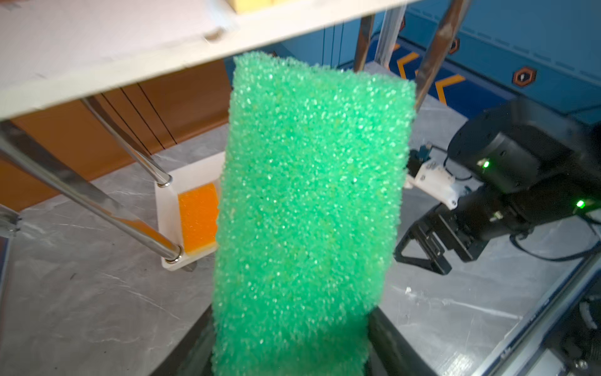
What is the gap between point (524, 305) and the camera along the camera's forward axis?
35.0 cm

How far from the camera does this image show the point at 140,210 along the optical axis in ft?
1.593

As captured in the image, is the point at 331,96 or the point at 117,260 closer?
the point at 331,96

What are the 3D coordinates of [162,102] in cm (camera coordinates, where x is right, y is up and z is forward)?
(-33.2, 19.4, 53.5)

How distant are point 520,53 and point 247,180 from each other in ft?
2.513

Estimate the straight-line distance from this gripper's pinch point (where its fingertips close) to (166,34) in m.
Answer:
0.188

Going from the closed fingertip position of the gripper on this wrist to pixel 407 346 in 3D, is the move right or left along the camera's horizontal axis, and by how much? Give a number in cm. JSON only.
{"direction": "right", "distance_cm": 3.6}

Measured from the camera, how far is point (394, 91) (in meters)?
0.067

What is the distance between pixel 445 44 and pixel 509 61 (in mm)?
434

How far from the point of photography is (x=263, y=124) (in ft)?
0.224

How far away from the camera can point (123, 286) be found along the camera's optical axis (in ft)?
1.301

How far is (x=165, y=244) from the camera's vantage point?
0.324 m

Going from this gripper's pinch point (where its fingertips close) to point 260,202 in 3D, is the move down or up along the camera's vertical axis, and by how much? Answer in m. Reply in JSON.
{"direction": "up", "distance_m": 0.045}

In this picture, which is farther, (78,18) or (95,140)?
(95,140)

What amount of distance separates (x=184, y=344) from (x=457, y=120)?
760 millimetres

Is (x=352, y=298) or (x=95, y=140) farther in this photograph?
(x=95, y=140)

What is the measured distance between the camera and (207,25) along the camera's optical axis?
15.8 cm

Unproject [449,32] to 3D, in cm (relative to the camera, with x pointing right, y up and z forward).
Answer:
(20.1, 18.2, 26.9)

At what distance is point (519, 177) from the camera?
0.191 m

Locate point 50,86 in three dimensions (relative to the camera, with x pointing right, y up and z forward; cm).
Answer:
(-15.4, 5.8, 13.3)

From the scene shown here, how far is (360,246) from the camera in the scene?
73mm

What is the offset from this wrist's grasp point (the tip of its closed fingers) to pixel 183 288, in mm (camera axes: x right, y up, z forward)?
(-201, -128, 295)

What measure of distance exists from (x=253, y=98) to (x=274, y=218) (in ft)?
0.121

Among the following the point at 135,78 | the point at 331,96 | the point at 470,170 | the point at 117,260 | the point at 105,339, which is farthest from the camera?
the point at 117,260

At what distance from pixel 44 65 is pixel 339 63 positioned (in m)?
0.770

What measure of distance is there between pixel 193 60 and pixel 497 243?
22.19 inches

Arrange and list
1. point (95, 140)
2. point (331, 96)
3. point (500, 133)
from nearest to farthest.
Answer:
point (331, 96)
point (500, 133)
point (95, 140)
